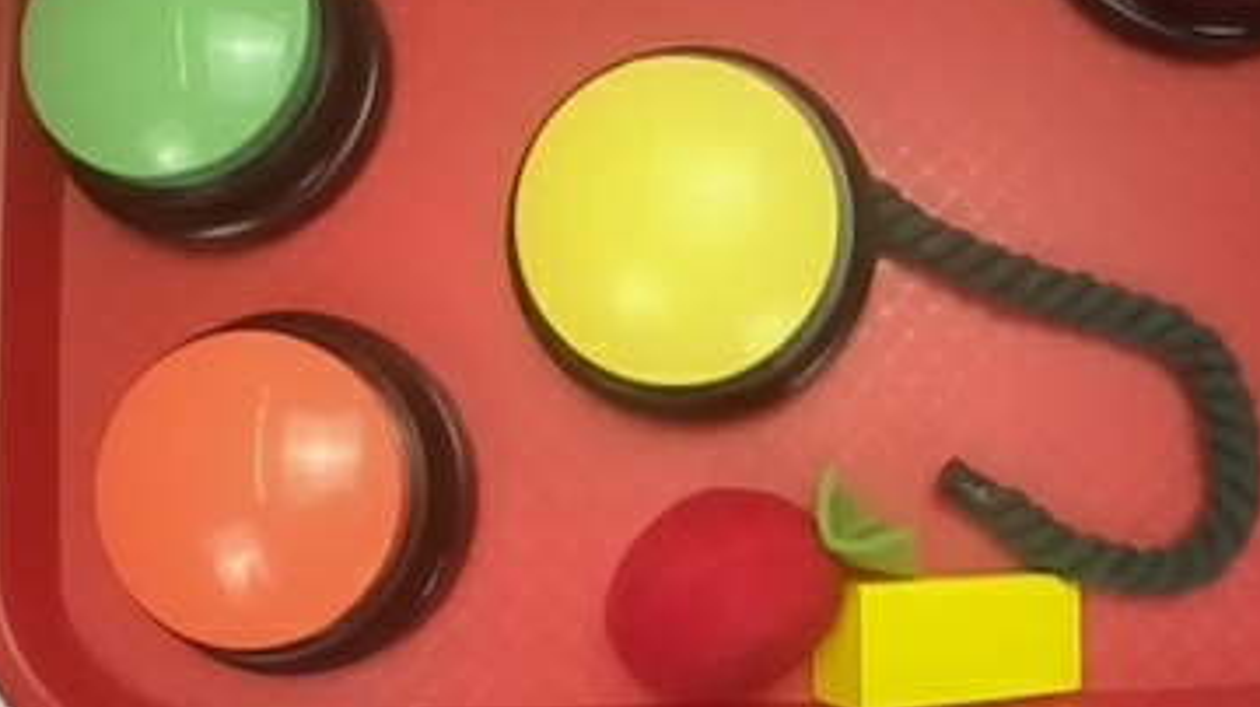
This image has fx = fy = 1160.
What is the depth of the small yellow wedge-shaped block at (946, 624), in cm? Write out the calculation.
Physical span ~ 2.9 cm
Edge pixels: (942, 579), (954, 704)
Span in pixels = sqrt((954 - 942)**2 + (704 - 579)**2) = 126 px
Depth = focal length * physical span / span in pixels = 1160 * 2.9 / 126 = 26.7 cm
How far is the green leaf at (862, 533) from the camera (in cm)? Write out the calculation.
Physical span ~ 2.8 cm
Edge pixels: (817, 498), (916, 575)
Span in pixels = sqrt((916 - 817)**2 + (575 - 498)**2) = 125 px
Depth = focal length * physical span / span in pixels = 1160 * 2.8 / 125 = 26.0 cm
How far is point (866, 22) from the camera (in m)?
0.29
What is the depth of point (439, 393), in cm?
27.7
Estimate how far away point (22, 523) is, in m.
0.27
